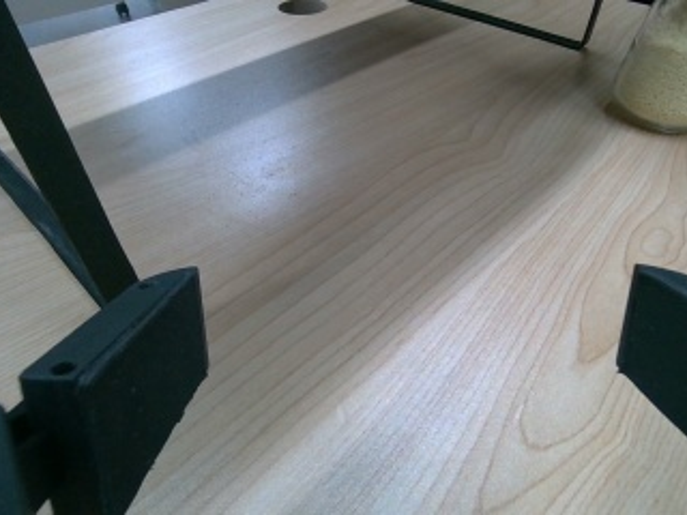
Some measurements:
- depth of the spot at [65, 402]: 47mm.
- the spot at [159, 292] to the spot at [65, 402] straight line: 21mm.
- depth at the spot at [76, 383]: 47mm.
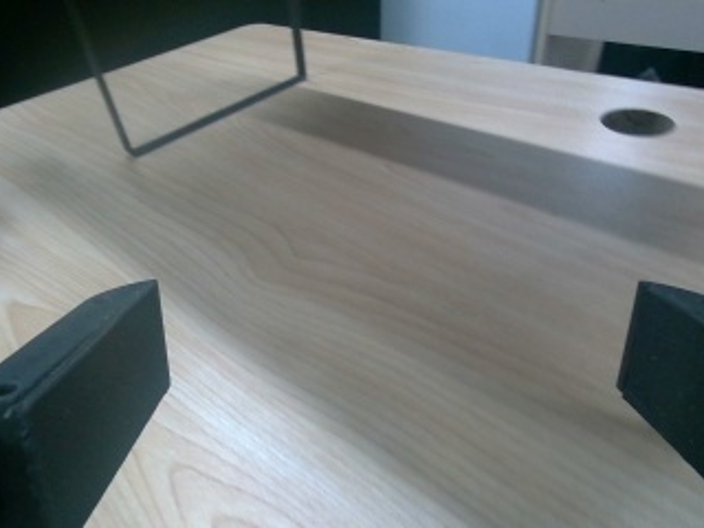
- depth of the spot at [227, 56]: 642mm.
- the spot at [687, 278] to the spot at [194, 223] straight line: 306mm.
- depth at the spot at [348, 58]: 596mm.
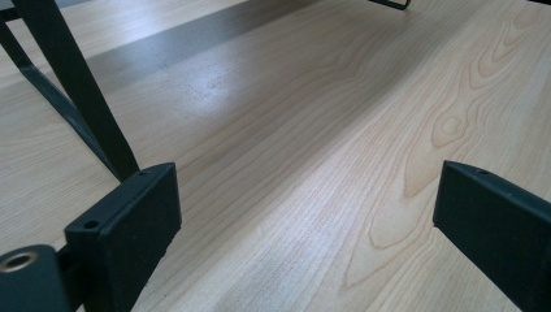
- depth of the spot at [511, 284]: 62mm.
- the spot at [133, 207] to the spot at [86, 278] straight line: 15mm.
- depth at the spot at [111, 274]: 51mm.
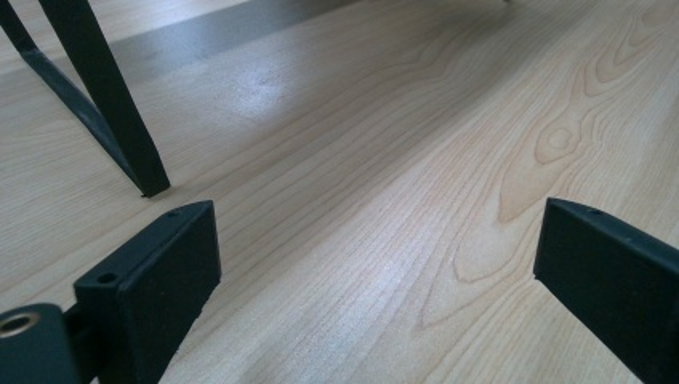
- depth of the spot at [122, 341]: 46mm.
